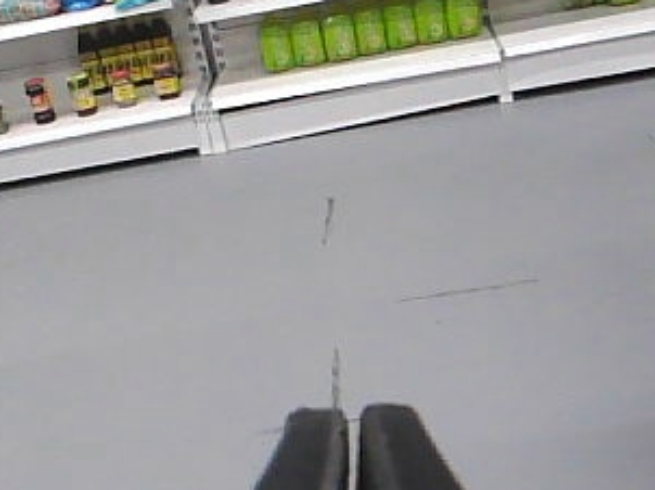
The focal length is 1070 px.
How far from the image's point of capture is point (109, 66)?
11.187ft

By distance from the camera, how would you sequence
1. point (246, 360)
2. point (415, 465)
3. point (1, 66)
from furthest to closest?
1. point (1, 66)
2. point (246, 360)
3. point (415, 465)

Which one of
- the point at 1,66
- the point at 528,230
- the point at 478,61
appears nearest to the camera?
the point at 528,230

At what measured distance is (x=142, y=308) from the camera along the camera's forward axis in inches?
93.45

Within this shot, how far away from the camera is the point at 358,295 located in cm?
224.4

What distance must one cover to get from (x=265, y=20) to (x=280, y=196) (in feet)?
2.510

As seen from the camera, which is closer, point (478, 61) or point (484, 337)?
point (484, 337)

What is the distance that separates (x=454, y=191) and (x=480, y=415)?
980 millimetres

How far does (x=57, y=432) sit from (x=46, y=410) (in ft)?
0.307

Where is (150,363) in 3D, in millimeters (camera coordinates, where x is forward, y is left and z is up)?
(2139, 350, -235)

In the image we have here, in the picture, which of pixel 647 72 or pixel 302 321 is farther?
pixel 647 72

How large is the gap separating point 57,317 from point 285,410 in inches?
29.81

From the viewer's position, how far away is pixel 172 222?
9.276 feet

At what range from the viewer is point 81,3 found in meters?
3.255

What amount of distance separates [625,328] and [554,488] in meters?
0.462

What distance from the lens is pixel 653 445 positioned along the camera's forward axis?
1.615 metres

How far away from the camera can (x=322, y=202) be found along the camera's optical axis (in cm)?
275.9

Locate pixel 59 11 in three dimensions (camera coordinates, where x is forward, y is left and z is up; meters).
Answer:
(3.235, 0.805, 0.701)

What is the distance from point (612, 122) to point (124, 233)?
133.5cm

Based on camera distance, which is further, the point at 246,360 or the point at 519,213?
the point at 519,213

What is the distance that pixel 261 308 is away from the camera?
7.431 feet

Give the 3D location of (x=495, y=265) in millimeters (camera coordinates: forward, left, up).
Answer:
(2249, -352, -44)

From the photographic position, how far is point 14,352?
7.551 ft
